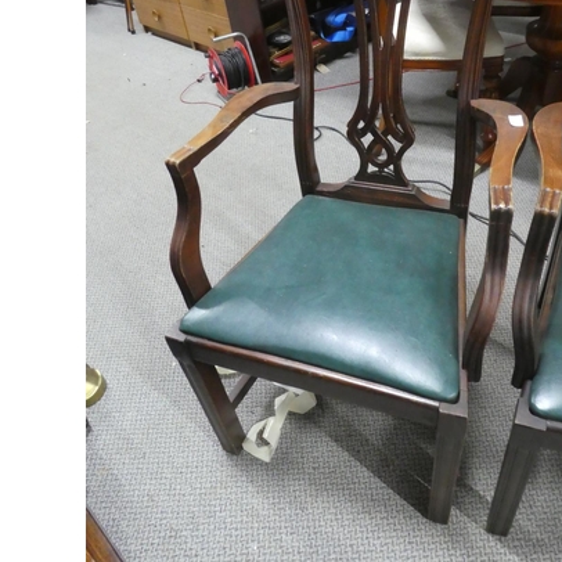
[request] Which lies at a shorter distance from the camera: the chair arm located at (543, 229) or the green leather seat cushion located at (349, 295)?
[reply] It's the chair arm.
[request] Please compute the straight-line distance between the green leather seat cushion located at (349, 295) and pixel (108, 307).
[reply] Looks like 0.925 meters.
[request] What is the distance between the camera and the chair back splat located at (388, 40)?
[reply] It's about 1.125 meters away.
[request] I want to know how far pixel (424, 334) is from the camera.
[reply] About 0.928 meters from the camera.
